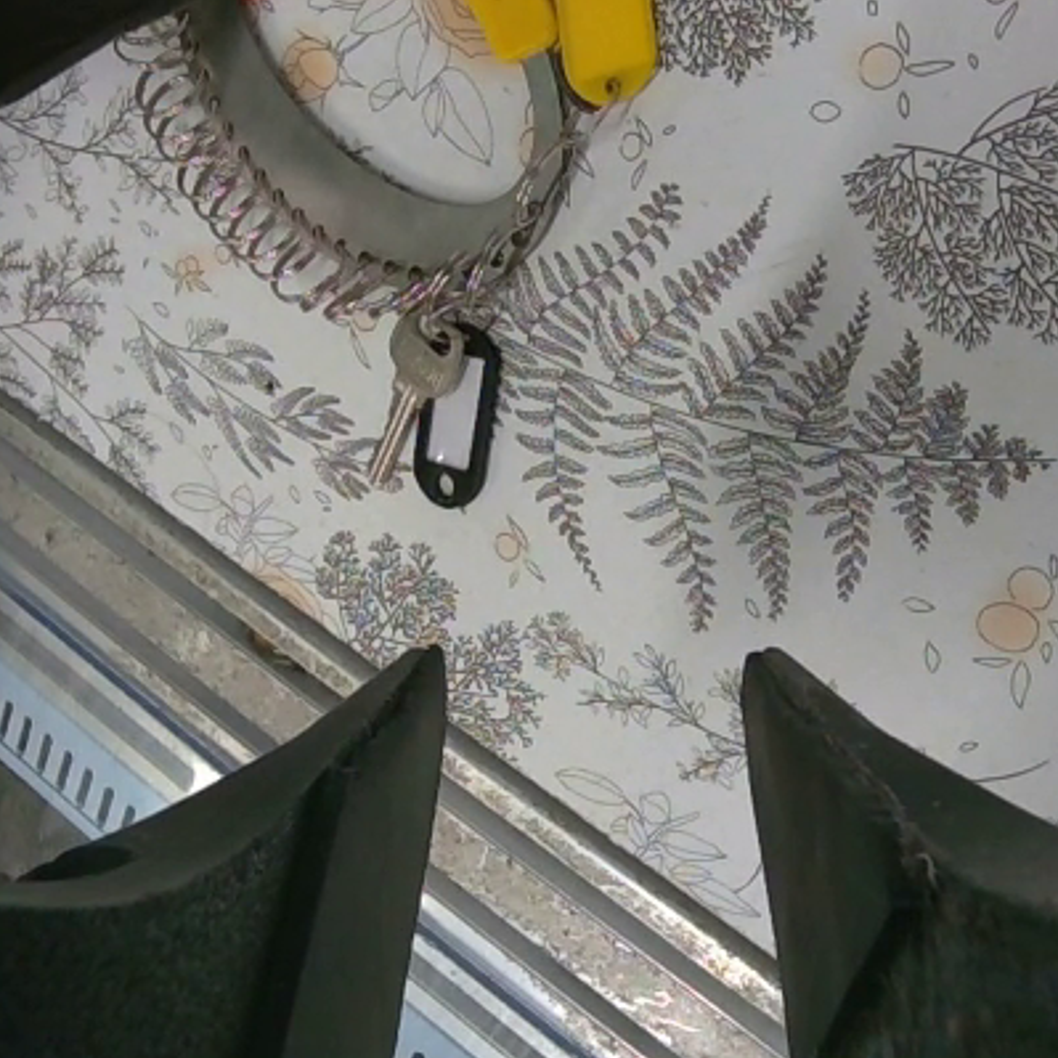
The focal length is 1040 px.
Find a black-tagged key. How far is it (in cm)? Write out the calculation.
Position in the image: (452, 433)
Edge pixels: (442, 504), (472, 329)
Span in the image = sqrt((472 - 442)^2 + (504 - 329)^2) = 178 px
True span: about 4.8 cm
Depth = focal length * true span / span in the image = 1040 * 4.8 / 178 = 28.0 cm
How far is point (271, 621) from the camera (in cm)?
31.7
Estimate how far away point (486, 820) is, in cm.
29.8
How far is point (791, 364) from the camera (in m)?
0.235
